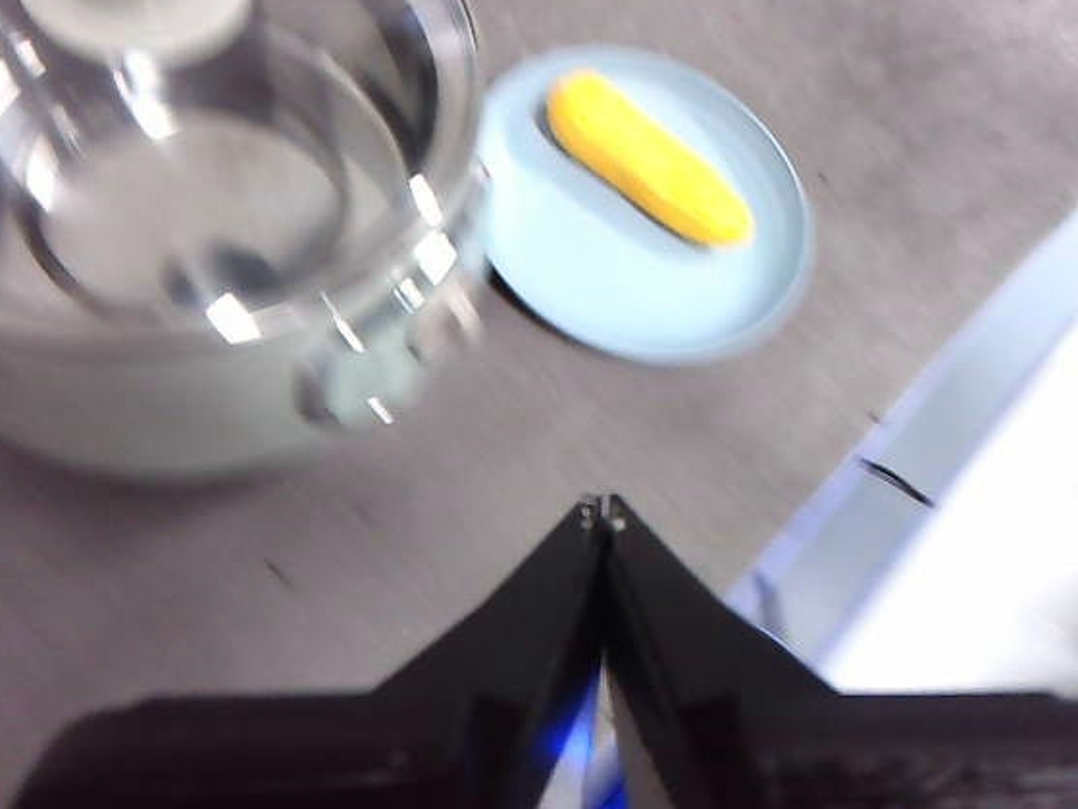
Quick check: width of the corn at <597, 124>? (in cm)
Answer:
Maybe 4 cm.
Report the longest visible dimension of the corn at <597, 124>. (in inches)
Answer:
Best guess, 5 in.
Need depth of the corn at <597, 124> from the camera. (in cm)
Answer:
Somewhere near 49 cm.
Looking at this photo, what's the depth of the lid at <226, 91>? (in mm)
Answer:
Somewhere near 420 mm.
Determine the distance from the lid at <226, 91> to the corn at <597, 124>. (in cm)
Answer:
roughly 19 cm
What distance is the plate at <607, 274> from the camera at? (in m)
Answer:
Depth: 0.48 m.
